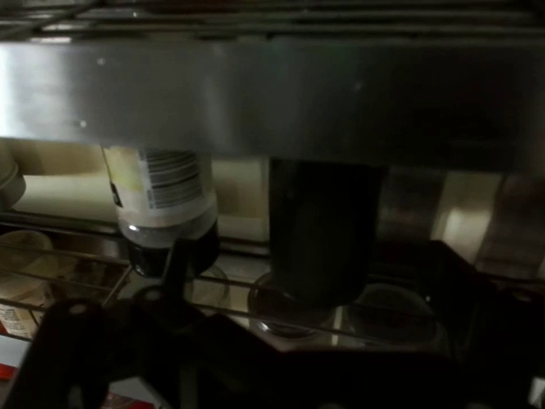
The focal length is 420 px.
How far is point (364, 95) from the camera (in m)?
0.079
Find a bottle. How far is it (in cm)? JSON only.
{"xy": [160, 179], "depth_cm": 15.6}
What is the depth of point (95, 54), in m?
0.088
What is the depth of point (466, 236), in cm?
19.1
